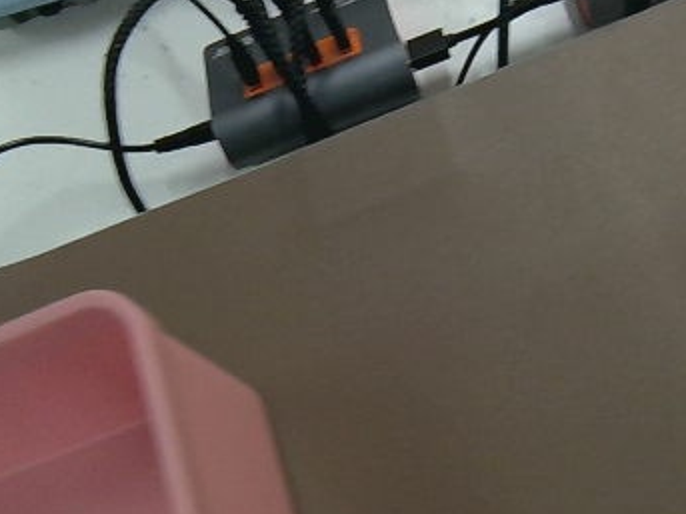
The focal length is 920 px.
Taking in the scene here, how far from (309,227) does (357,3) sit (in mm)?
159

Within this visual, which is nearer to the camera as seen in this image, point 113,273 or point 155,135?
point 113,273

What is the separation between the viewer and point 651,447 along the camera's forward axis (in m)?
0.28

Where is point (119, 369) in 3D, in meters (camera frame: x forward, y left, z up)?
(0.270, 0.064, -0.032)

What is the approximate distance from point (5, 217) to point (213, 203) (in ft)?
0.65

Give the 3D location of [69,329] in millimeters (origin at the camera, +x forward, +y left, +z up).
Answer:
(233, 68, -18)

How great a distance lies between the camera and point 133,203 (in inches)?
14.73

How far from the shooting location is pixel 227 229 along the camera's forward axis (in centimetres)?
33.3

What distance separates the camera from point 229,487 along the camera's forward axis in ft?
0.79

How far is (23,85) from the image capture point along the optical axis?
50.9 centimetres

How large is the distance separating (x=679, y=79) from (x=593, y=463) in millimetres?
130

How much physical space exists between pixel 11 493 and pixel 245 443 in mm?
108

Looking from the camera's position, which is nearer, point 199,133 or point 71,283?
point 71,283

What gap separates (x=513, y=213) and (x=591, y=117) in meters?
0.04

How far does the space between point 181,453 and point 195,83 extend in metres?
0.30

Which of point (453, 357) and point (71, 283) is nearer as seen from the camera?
point (453, 357)

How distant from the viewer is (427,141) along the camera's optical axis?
0.32m

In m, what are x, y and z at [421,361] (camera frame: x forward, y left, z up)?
(0.302, -0.026, -0.034)

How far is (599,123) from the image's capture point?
0.31 metres

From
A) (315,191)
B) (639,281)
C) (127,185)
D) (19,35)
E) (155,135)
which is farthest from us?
(19,35)

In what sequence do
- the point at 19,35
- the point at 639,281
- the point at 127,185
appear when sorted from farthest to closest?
1. the point at 19,35
2. the point at 127,185
3. the point at 639,281

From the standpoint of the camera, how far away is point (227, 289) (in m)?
0.33

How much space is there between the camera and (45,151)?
493 millimetres
